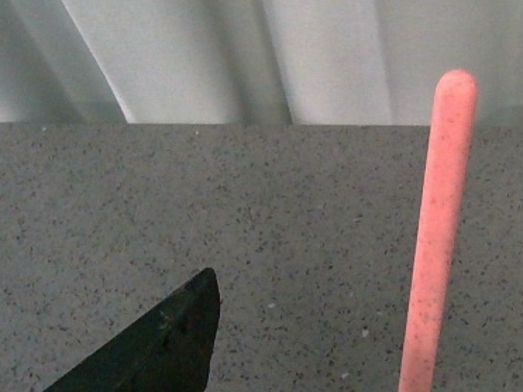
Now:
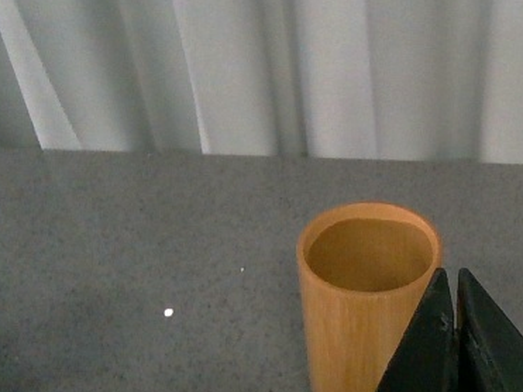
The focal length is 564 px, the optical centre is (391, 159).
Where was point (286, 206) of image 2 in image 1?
[247, 225]
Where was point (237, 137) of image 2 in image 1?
[172, 98]
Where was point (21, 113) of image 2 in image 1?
out of view
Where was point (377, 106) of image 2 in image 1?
[388, 49]
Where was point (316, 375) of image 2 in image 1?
out of view
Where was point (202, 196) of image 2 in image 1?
[116, 207]
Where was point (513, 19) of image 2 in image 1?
out of view
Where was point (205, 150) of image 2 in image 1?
[128, 118]
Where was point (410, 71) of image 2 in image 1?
out of view
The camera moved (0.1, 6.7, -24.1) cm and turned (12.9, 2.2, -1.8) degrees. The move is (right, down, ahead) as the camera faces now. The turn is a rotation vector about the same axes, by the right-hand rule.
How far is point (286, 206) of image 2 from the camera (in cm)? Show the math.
Same point in image 1: (247, 225)
Lens distortion: small
Without the rotation = (247, 225) rotated by (-12.9, -2.2, 1.8) degrees = (211, 356)
Parallax in y = 356 - 206 = 150 px
Pixels from centre = 356 - 159 = 197 px
Depth = (focal length × move down - pixels from centre × move ahead) / parallax = (564 × 6.7 - 197 × (-24.1)) / 150 = (3778.8 - (-4747.7)) / 150 = 8526.5 / 150 = 56.8 cm
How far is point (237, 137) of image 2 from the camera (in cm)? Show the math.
Same point in image 1: (172, 98)
Lens distortion: small
Without the rotation = (172, 98) rotated by (-12.9, -2.2, 1.8) degrees = (147, 218)
Parallax in x = 147 - 237 = -90 px
Pixels from centre = 147 - 391 = -244 px
Depth = (focal length × move right - pixels from centre × move ahead) / parallax = (564 × 0.1 - (-244) × (-24.1)) / (-90) = (56.4 - 5880.4) / (-90) = -5824 / (-90) = 64.7 cm
